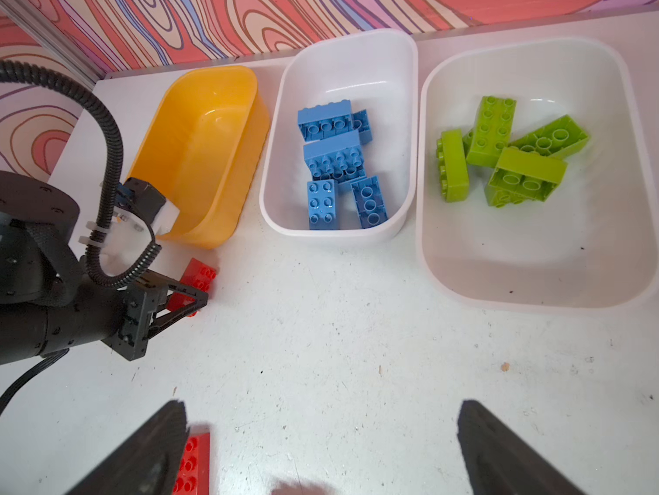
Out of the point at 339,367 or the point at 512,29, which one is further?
the point at 512,29

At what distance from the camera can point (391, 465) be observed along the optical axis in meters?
0.266

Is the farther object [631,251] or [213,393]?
[213,393]

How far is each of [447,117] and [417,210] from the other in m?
0.150

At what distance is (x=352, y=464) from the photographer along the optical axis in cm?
27.4

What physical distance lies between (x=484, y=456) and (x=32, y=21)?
0.905 metres

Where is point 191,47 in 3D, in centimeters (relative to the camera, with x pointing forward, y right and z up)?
(55.0, -26.4, 35.7)

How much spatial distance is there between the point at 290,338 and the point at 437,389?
15.6cm

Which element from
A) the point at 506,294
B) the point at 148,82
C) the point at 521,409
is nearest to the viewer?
the point at 521,409

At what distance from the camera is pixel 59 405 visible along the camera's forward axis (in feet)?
1.265

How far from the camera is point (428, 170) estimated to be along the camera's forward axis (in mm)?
330

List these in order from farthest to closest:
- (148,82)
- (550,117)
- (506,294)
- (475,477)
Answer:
(148,82) → (550,117) → (506,294) → (475,477)

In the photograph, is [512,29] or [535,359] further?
[512,29]

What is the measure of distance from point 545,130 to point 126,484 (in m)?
0.390

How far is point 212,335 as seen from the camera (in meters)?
0.356

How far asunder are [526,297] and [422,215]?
0.122 metres

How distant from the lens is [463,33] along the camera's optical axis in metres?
0.416

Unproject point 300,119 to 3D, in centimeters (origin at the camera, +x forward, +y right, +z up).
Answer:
(34.7, -3.6, 14.1)

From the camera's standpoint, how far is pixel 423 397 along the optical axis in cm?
27.6

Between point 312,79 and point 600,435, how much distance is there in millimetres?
451

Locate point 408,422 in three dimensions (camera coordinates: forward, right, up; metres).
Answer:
(0.273, 0.072, -0.151)

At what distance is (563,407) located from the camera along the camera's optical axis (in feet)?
0.813

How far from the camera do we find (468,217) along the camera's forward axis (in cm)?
31.4
